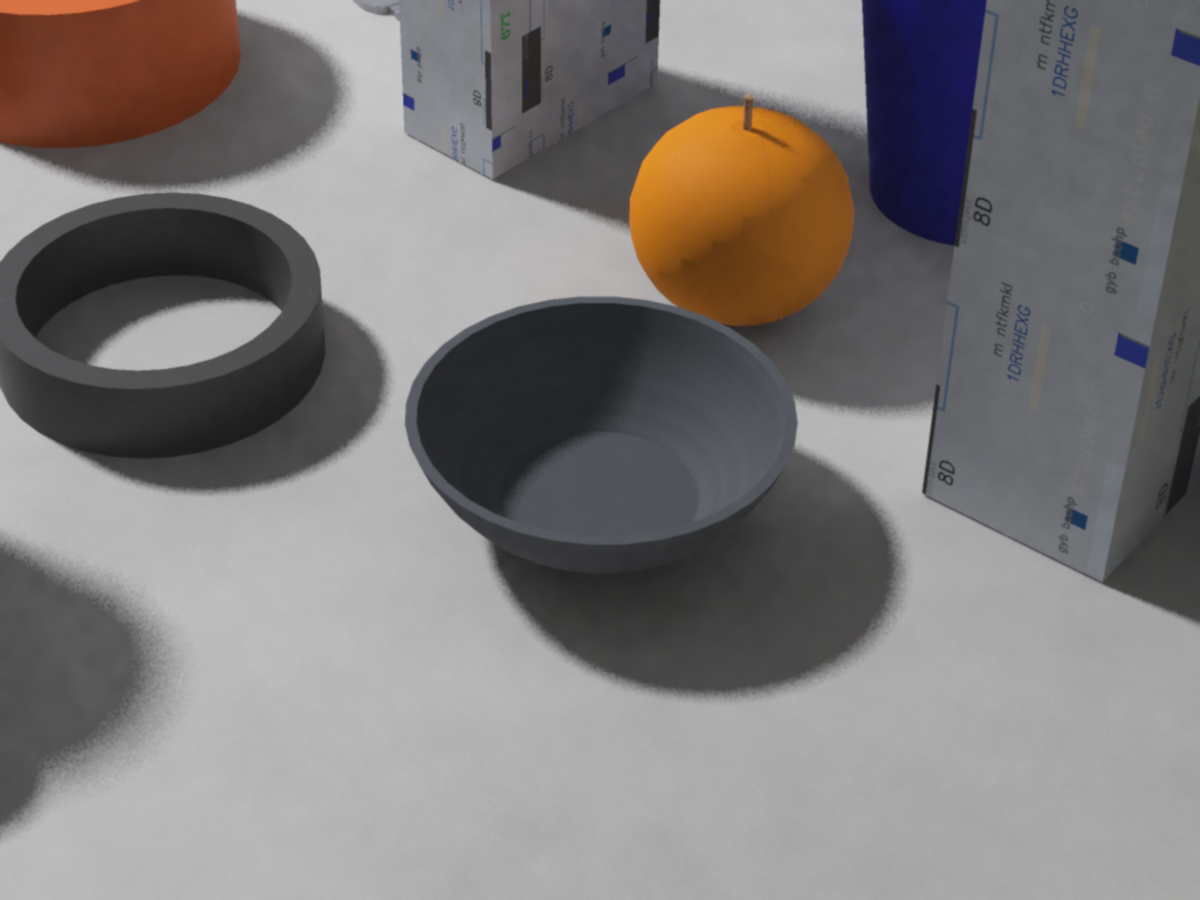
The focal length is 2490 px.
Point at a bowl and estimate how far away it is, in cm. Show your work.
Pixel: (600, 431)
Opposite edges: (407, 435), (795, 435)
Size in pixels = 795 − 407 = 388 px
Real size ≈ 9.9 cm
Depth = focal length × real size / size in pixels = 2490 × 9.9 / 388 = 63.5 cm
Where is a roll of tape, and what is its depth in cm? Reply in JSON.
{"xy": [169, 396], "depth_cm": 65.9}
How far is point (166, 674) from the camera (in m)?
0.610
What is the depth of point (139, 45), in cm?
77.3
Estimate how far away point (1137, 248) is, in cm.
57.8
